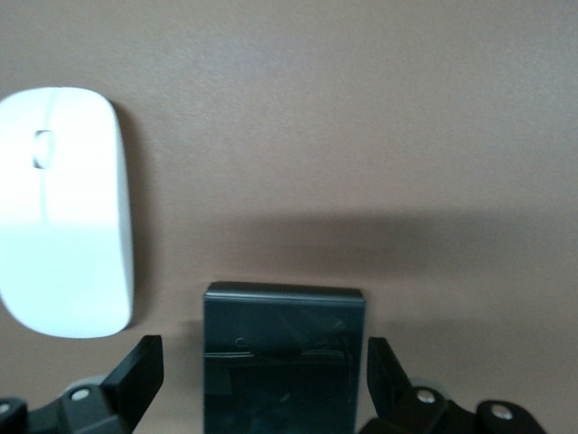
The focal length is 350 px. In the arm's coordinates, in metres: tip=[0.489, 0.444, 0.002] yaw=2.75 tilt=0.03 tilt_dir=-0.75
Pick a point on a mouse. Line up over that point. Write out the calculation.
Mouse: at (67, 275)
Where the gripper would land: (268, 345)
Gap right in the image ≈ -0.087 m
Gap up in the image ≈ 0.037 m
Image right, in the arm's axes = (cos(yaw), sin(yaw)) = (cos(2.75), sin(2.75)) = (-0.924, 0.382)
Image up, in the arm's axes = (-sin(yaw), cos(yaw)) = (-0.382, -0.924)
Move = gap right × image right + gap up × image up = -0.087 × (-0.924, 0.382) + 0.037 × (-0.382, -0.924) = (0.066, -0.067) m
New position = tip + move = (0.489, 0.444) + (0.066, -0.067) = (0.555, 0.377) m
Length of the move = √(0.066² + (-0.067)²) = 0.094 m
Lined up before moving (within 0.02 m)? 0.094 ≥ 0.02, so no
